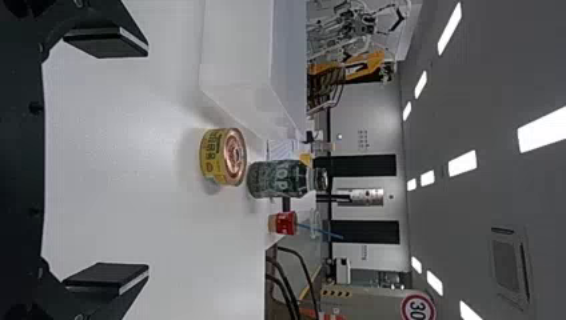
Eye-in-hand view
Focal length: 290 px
Is the spot at pixel column 458, row 244 or is the spot at pixel column 423, row 178 the farther one from the camera? -> the spot at pixel column 423, row 178
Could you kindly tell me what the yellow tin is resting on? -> On the white tabletop
Determine whether the point at column 236, row 50 is located at a distance greater than 0.68 feet from the camera. (Y/N) -> Y
depth of the spot at pixel column 537, row 250
A rough figure will do. -> 10 feet
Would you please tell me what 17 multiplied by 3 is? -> 17 multiplied by 3 is 51.
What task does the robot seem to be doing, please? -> Reaching for items on a table
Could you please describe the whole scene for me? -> The photo appears turned on its side and shows a white tabletop with a few packaged items on it, beside a large white box-like object. Dark gripper fingers are visible at one edge. Behind the table is a large indoor space with bright ceiling lights, some machinery and a round sign reading 30.
